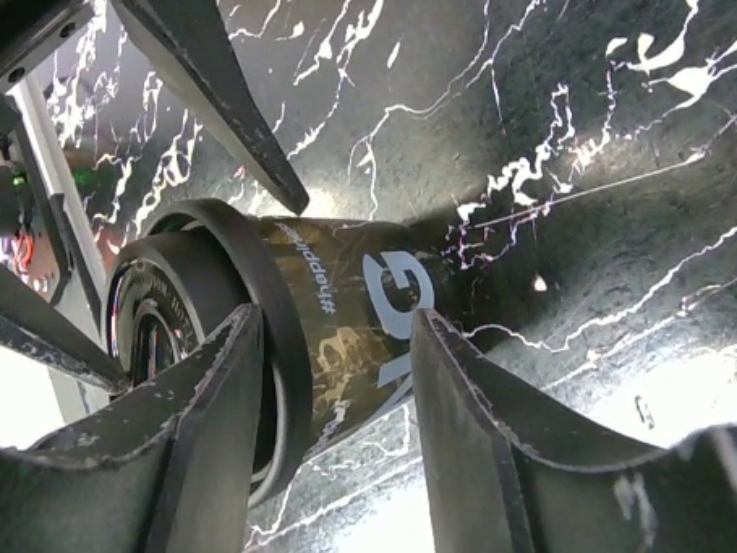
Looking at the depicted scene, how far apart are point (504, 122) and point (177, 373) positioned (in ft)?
0.48

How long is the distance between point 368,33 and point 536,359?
139 mm

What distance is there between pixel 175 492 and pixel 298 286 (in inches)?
3.95

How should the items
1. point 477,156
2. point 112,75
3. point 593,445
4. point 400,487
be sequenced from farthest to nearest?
point 112,75
point 400,487
point 477,156
point 593,445

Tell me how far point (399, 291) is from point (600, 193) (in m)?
0.07

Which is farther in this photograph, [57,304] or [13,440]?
[13,440]

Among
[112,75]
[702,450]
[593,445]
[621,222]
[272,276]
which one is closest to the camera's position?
[702,450]

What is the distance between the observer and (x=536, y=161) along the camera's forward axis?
0.666 feet

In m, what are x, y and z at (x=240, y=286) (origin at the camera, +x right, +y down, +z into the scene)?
(-0.033, 0.002, 0.163)

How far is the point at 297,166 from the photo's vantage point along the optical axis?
286 mm

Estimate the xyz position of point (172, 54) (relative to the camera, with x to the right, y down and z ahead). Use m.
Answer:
(-0.046, -0.053, 0.146)

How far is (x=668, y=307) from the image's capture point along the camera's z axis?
0.18 m

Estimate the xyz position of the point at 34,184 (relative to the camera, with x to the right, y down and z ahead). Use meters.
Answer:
(-0.277, -0.077, 0.511)

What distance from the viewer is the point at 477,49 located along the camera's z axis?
0.21 meters

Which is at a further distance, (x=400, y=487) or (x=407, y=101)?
(x=400, y=487)

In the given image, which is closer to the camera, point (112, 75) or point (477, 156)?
point (477, 156)

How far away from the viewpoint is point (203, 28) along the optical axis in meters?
0.15

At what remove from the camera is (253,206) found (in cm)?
31.5

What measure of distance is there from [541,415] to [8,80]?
6.81 inches

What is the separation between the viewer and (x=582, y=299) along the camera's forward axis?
0.652ft

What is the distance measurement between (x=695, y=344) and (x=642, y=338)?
14mm

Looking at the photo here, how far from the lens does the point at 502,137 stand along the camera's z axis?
210mm

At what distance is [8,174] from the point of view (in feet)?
1.69
